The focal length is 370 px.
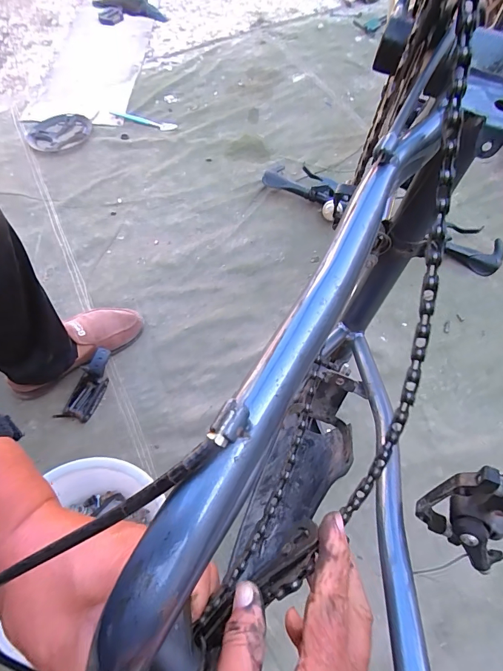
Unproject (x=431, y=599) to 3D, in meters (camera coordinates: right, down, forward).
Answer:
(0.271, 0.398, 0.559)

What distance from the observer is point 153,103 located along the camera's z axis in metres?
1.09

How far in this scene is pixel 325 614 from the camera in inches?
7.65

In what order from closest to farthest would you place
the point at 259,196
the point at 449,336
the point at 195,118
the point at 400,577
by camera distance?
the point at 400,577
the point at 449,336
the point at 259,196
the point at 195,118

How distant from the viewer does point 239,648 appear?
20.0 centimetres

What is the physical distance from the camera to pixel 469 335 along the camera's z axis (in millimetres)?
748

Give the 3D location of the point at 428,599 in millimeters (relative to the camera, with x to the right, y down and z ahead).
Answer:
(267, 397, 560)

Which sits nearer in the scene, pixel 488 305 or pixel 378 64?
pixel 378 64

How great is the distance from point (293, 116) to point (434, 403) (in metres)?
0.84

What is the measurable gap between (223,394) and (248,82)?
0.96 meters

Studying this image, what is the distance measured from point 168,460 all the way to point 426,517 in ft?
1.54

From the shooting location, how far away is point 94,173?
3.190 feet

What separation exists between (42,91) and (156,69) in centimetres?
36.0

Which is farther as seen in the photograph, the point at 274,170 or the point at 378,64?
the point at 274,170

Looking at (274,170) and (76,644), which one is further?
(274,170)

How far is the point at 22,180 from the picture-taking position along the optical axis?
98.0 centimetres

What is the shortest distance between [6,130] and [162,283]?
729mm

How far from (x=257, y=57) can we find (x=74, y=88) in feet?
1.89

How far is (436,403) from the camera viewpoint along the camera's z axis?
27.40 inches

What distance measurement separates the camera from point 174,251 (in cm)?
85.6

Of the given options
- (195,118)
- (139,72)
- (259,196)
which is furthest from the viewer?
(139,72)

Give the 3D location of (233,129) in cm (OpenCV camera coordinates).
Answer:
(-5.2, -57.3, 103.4)

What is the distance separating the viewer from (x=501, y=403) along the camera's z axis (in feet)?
2.15
